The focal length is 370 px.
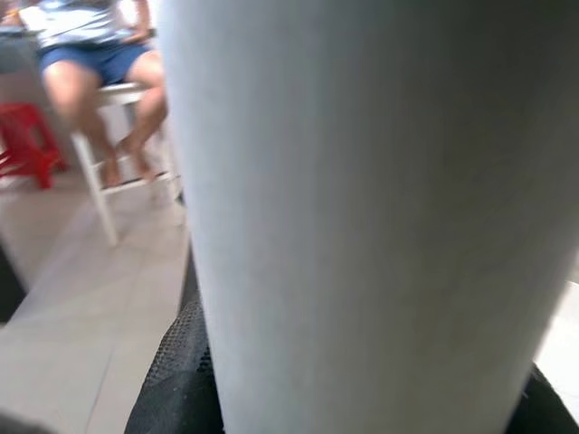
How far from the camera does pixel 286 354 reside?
5.6 centimetres

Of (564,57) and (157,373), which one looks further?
(157,373)

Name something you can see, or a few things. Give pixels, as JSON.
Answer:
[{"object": "white chair", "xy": [89, 165]}]

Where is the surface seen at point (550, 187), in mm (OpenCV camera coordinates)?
(32, -3, 45)

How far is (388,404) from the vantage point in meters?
0.057

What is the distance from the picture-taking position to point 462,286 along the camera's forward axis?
1.91 inches

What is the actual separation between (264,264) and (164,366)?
28 mm

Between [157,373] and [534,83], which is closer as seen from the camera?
[534,83]

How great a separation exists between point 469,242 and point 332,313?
0.066 feet

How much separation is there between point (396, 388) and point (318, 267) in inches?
0.97

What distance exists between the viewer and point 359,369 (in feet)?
0.179

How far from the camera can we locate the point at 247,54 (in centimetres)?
4.3

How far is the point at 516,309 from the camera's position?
5.3 centimetres

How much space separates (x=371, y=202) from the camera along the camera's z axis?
0.044 m

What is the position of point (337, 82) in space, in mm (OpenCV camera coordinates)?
(5, -14, 40)

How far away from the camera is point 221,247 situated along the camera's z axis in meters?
0.055

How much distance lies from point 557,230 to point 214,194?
0.047 metres
